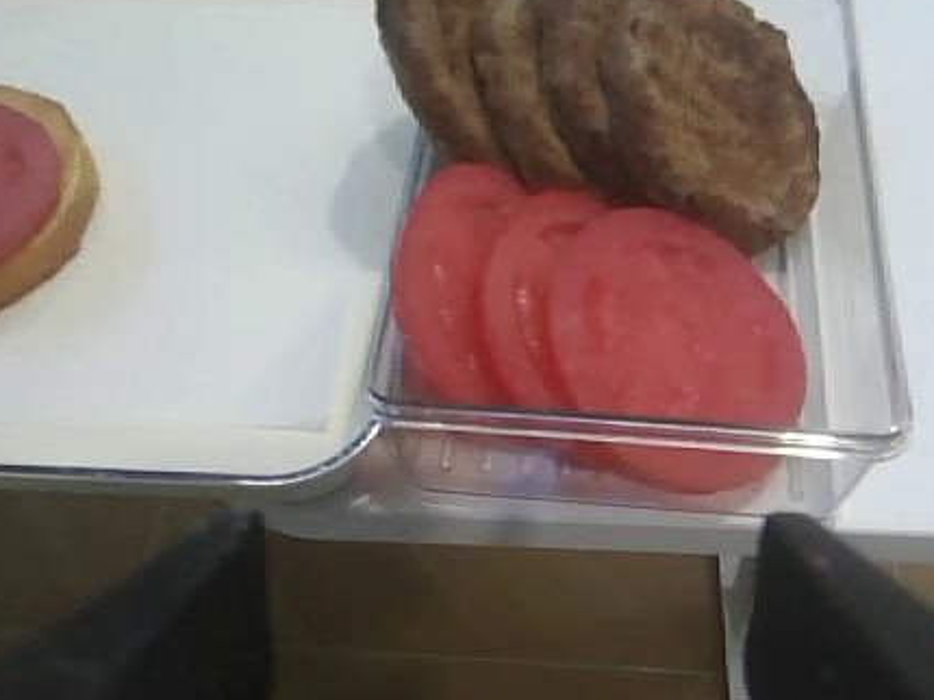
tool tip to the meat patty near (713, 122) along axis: 22.8 centimetres
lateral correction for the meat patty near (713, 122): right
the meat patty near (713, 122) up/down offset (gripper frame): 1.9 centimetres up
